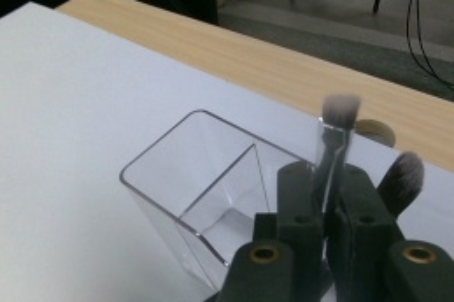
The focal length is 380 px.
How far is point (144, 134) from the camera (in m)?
0.358
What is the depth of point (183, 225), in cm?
17.1
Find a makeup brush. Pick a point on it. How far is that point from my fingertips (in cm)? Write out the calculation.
Where the fingertips would meet: pixel (315, 191), depth ≈ 11.2 cm
Makeup brush: pixel (400, 186), depth ≈ 14.2 cm
Ahead = object depth - fingertip depth = 14.2 - 11.2 = 3.0 cm
Right of the fingertips ≈ 3.4 cm
Down from the fingertips ≈ 0.0 cm
Straight-line distance = √(ahead² + right² + down²) = √(3.0² + 3.4² + 0.0²) = 4.5 cm
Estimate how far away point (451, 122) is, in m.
0.363
